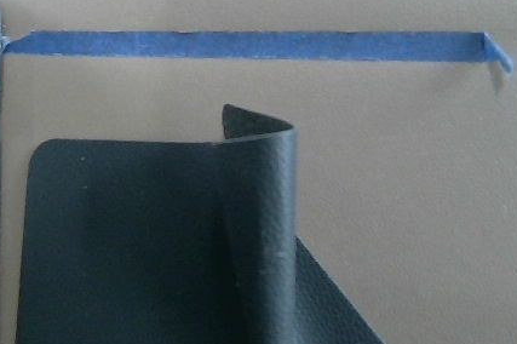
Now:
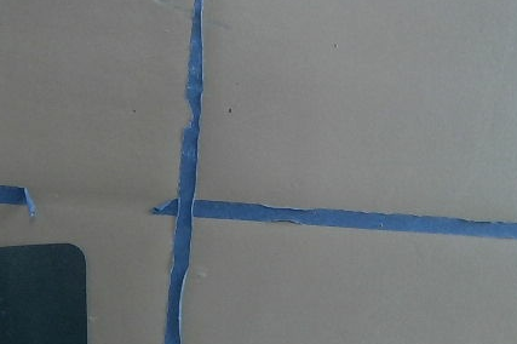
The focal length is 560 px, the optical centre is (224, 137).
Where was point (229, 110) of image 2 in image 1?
out of view
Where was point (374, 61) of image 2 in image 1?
out of view
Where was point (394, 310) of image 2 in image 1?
out of view
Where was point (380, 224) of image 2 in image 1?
out of view
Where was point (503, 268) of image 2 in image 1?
out of view
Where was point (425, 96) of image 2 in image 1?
out of view
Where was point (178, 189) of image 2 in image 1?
out of view
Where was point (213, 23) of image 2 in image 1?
out of view
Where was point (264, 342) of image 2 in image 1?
out of view
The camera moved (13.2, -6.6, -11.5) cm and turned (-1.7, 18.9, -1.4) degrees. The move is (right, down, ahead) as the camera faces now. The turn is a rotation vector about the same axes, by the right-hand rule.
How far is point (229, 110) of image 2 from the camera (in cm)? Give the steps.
In image 1: out of view, so can't triangulate
Estimated depth ≈ 32.2 cm
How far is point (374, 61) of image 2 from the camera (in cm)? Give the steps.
In image 1: out of view, so can't triangulate
Estimated depth ≈ 33.0 cm
